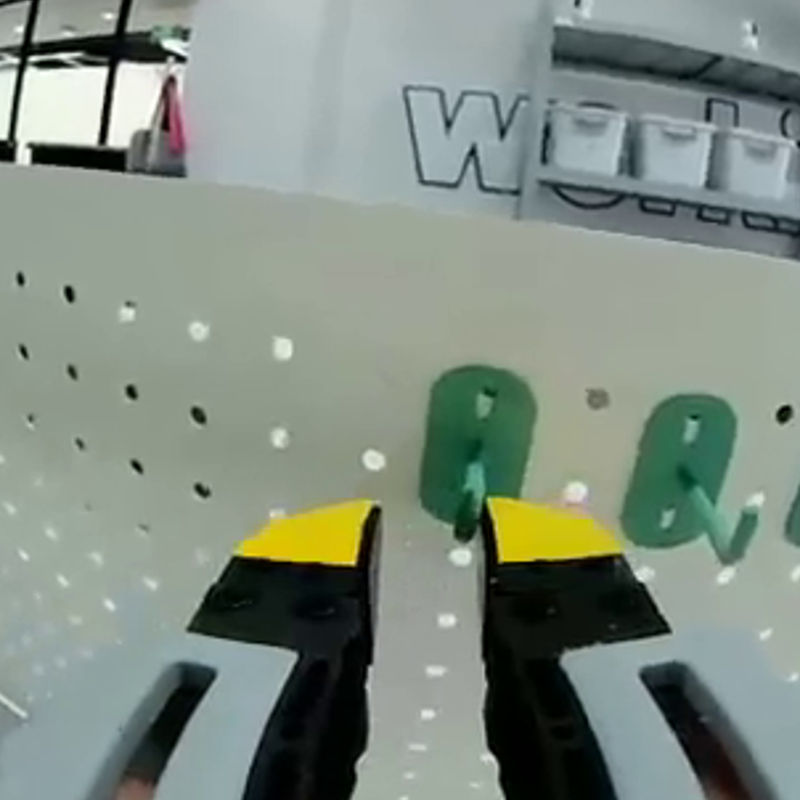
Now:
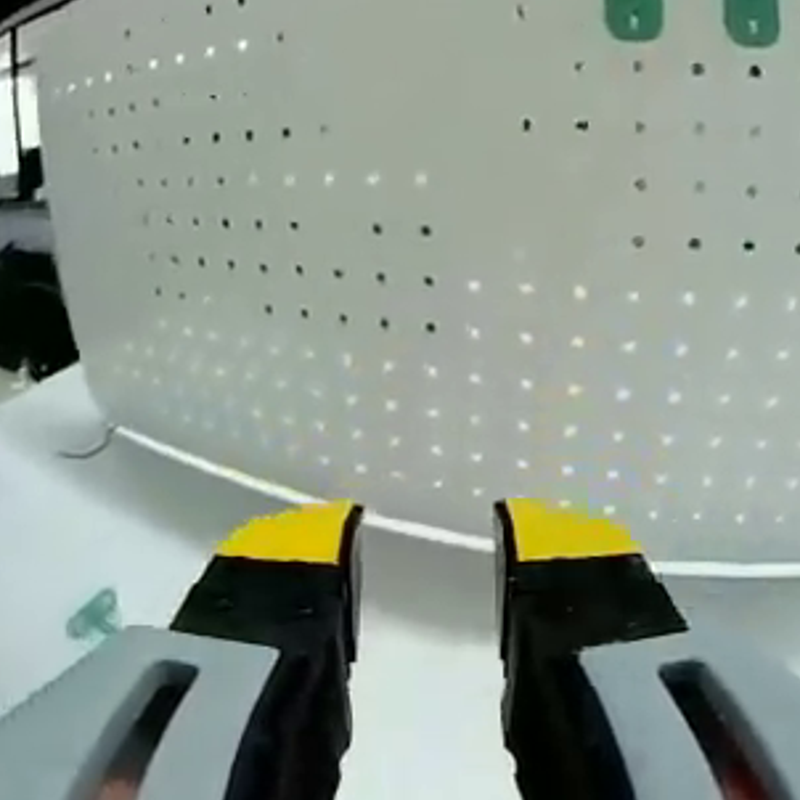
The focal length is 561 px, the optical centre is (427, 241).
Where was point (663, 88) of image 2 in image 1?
hidden
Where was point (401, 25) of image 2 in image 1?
[117, 398]
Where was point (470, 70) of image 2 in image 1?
[209, 498]
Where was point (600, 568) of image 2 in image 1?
on the gripper
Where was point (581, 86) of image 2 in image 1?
hidden
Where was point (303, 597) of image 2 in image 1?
on the gripper
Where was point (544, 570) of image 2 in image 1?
on the gripper
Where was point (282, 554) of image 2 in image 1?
on the gripper
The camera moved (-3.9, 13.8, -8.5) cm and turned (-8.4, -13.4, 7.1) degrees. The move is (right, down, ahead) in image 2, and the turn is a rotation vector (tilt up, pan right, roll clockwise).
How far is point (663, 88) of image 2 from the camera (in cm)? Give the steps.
In image 1: hidden, so can't triangulate
Depth ≈ 22.0 cm
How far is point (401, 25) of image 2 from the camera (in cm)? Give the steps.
In image 1: (117, 398)
Lens distortion: too large to triangulate
Depth ≈ 25.5 cm
